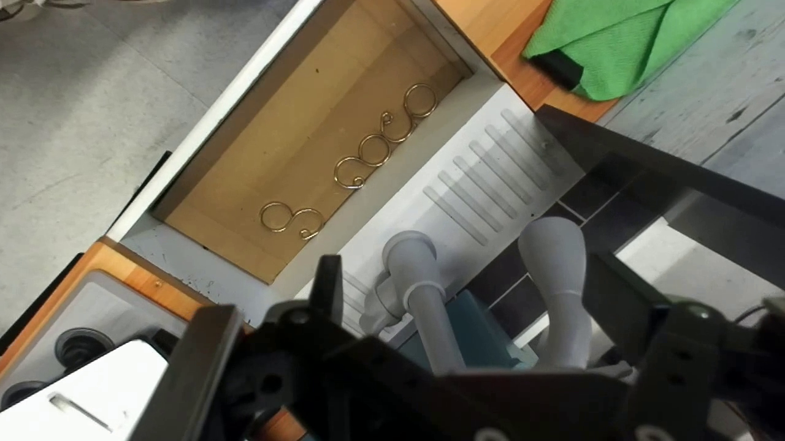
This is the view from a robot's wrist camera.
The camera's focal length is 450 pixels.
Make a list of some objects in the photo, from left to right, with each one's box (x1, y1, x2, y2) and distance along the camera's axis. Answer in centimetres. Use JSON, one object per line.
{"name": "black stove knob", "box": [55, 328, 114, 374], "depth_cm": 38.3}
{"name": "open drawer", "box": [107, 0, 582, 332], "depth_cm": 47.9}
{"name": "grey plastic pipe", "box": [383, 231, 465, 375], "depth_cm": 38.0}
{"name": "grey plastic pipe", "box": [518, 217, 592, 369], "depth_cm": 25.0}
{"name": "green cloth", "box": [523, 0, 737, 100], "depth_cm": 34.8}

